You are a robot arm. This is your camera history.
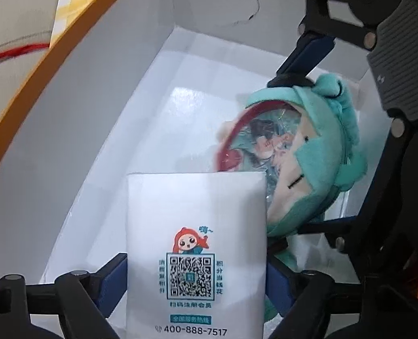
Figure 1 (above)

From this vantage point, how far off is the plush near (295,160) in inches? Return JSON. {"answer_in": 6.3}
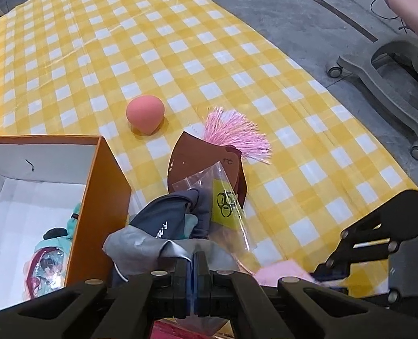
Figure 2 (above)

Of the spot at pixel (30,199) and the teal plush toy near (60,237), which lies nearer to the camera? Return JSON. {"answer": "teal plush toy near (60,237)"}
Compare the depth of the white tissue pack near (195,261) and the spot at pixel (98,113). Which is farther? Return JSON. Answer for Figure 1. {"answer": "spot at pixel (98,113)"}
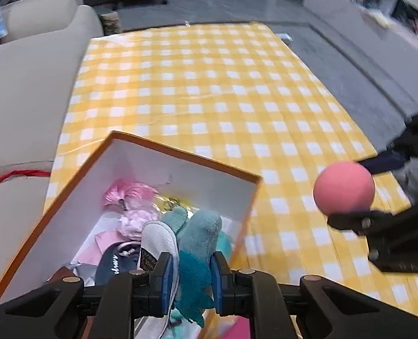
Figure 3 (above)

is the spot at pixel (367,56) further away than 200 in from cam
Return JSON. {"answer": false}
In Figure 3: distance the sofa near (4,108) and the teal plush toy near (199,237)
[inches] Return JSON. {"answer_in": 27.6}
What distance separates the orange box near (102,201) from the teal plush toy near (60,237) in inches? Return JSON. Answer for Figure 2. {"answer_in": 3.3}
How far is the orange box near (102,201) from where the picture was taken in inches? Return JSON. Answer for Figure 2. {"answer_in": 11.1}
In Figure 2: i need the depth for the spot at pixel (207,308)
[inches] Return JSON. {"answer_in": 3.9}
